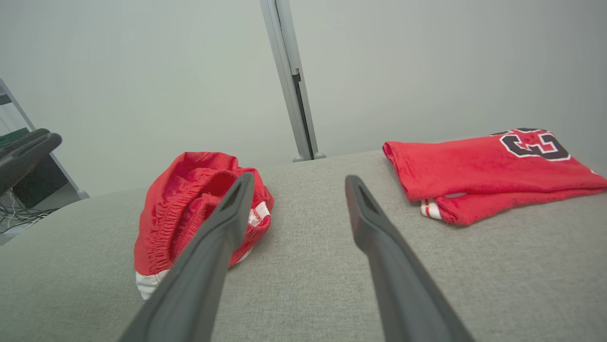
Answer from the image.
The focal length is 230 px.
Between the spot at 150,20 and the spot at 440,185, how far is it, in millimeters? approx 773 millimeters
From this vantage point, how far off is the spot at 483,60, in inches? About 21.7 inches.
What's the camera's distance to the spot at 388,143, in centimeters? Depth: 35.6 centimeters.
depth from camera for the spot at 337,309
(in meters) That's 0.185 meters.
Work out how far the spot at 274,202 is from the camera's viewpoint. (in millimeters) It's 330 millimeters away.
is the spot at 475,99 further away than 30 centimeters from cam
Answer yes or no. Yes.
